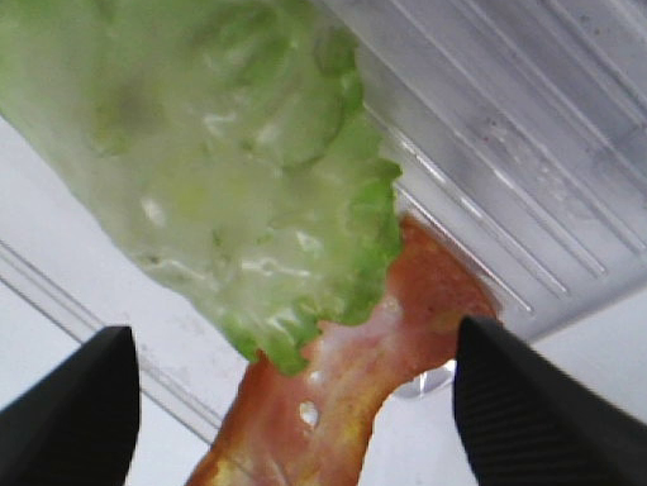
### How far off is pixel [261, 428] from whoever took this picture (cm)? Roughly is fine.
16 cm

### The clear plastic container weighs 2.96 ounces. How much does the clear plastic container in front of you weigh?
2.96 ounces

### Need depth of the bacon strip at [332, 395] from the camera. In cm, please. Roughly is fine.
18 cm

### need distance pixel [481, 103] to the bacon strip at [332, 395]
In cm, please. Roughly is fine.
9 cm

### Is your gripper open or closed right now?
It is open, with a wide gap between the two dark fingers.

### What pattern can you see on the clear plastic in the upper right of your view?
It has parallel raised ridges running diagonally.

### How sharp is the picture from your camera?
Soft and slightly blurry.

